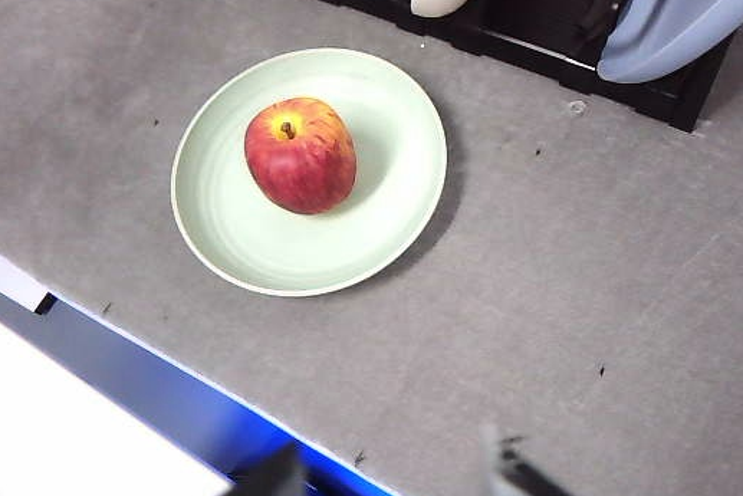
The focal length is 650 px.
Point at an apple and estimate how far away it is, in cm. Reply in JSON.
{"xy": [298, 147], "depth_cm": 40.8}
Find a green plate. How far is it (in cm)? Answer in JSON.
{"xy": [269, 249], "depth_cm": 46.2}
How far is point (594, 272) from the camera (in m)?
0.429
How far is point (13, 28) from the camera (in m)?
0.574
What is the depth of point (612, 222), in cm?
43.7
